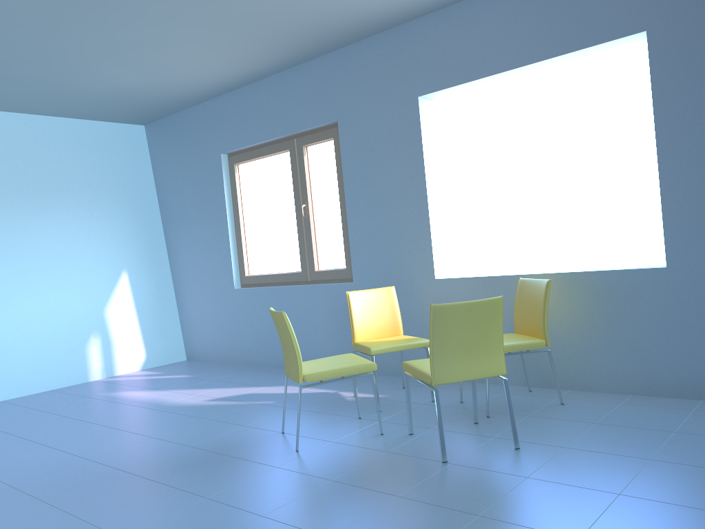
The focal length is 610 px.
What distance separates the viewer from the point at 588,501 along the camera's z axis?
216cm

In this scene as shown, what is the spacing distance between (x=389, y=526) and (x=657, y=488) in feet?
3.24

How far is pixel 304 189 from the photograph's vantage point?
5087mm

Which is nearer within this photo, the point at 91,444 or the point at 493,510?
the point at 493,510

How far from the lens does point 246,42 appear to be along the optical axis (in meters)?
4.31

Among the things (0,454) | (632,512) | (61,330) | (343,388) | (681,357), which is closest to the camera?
(632,512)

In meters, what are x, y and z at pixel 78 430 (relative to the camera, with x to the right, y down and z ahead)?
(-1.73, 1.05, 3.86)

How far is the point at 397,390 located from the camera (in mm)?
4093

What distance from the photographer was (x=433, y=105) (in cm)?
436

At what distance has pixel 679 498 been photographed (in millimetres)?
2121

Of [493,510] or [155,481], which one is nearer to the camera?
[493,510]

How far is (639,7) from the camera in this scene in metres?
3.26

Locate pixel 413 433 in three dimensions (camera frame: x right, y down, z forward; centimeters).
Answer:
(31, 87, 314)

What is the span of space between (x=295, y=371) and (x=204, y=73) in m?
2.92

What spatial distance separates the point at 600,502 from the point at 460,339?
854mm

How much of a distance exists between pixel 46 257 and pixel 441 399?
383 centimetres

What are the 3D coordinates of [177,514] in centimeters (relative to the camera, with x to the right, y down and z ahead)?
(-69, 98, 240)

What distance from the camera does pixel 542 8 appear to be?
142 inches

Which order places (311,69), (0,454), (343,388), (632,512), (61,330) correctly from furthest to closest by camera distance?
(61,330), (311,69), (343,388), (0,454), (632,512)

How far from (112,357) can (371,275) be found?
2.79 metres

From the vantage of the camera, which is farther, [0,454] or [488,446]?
[0,454]

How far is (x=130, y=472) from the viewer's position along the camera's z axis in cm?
295

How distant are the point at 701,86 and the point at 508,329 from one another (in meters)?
1.73
